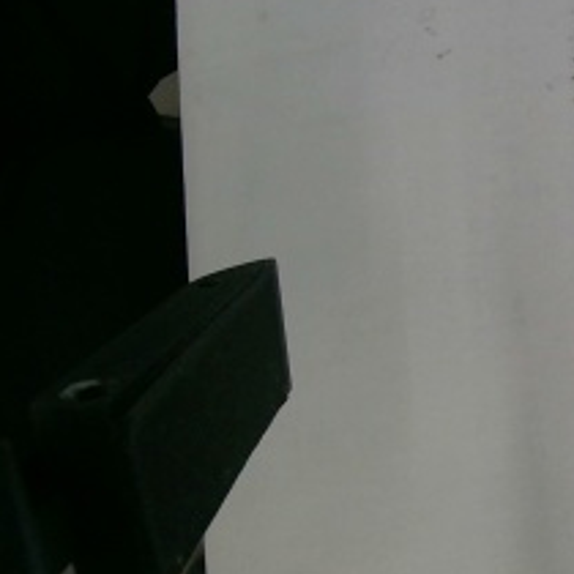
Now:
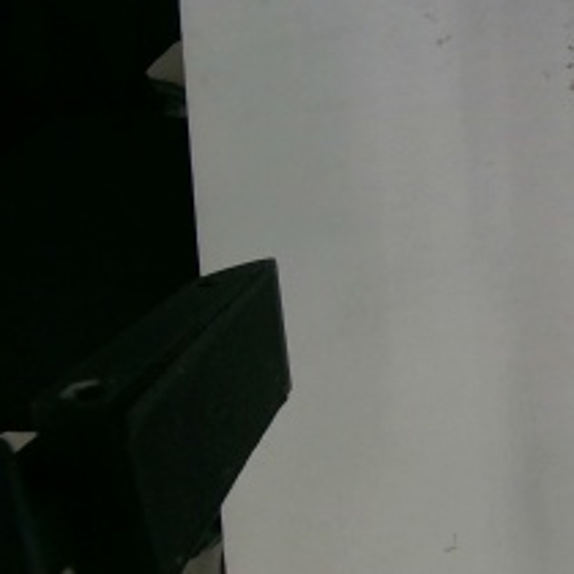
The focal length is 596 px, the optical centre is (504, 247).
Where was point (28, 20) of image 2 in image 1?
[32, 49]
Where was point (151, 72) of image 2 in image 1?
[152, 97]
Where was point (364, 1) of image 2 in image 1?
[364, 16]
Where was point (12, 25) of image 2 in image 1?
[15, 54]
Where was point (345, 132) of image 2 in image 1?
[343, 148]
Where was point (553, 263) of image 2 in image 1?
[560, 282]
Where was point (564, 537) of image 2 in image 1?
out of view
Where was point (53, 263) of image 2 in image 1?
[45, 291]
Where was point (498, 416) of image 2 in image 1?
[504, 446]
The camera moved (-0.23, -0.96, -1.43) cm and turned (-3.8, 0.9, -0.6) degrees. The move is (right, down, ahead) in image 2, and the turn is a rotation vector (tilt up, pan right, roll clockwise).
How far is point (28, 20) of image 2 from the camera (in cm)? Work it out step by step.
Same point in image 1: (32, 49)
Lens distortion: small
With the camera's turn undone = (32, 49) rotated by (3.8, -0.9, 0.6) degrees = (7, -4)
Disparity in y = -4 − 20 = -24 px
Pixels from centre = -4 − 247 = -251 px
Depth = (focal length × move down − pixels from centre × move ahead) ÷ disparity = (596 × (-0.96) − (-251) × (-1.43)) ÷ (-24) = (-572.16 − 358.93) ÷ (-24) = -931.09 ÷ (-24) = 38.8 cm
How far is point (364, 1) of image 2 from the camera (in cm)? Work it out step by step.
Same point in image 1: (364, 16)
Lens distortion: small
With the camera's turn undone = (364, 16) rotated by (3.8, -0.9, 0.6) degrees = (353, -33)
Disparity in y = -33 − 1 = -34 px
Pixels from centre = -33 − 247 = -280 px
Depth = (focal length × move down − pixels from centre × move ahead) ÷ disparity = (596 × (-0.96) − (-280) × (-1.43)) ÷ (-34) = (-572.16 − 400.4) ÷ (-34) = -972.56 ÷ (-34) = 28.6 cm
